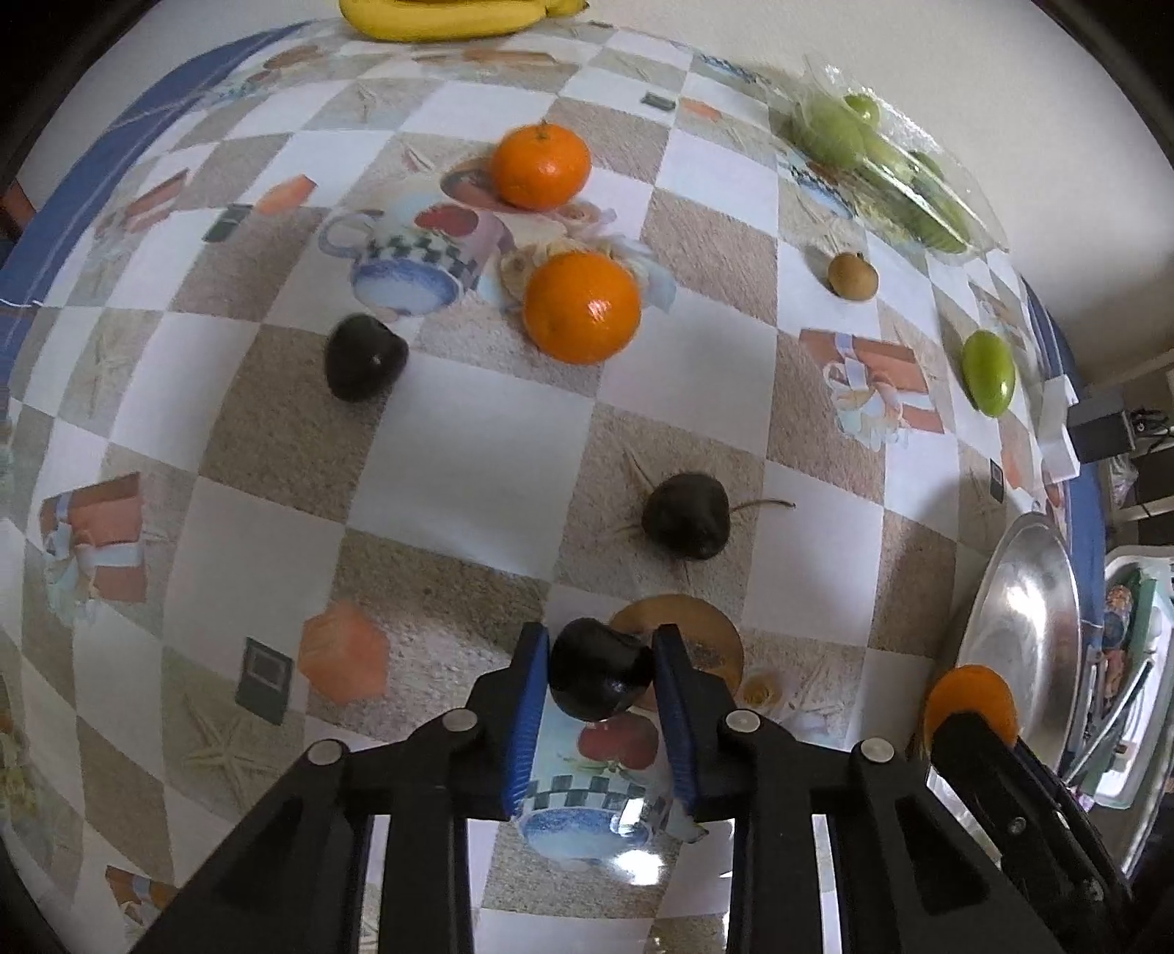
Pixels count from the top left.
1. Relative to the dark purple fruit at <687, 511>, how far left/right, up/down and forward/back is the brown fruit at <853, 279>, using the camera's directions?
3.8 inches right, 4.4 inches up, 1.5 inches forward.
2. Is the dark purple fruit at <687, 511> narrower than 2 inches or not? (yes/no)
Yes.
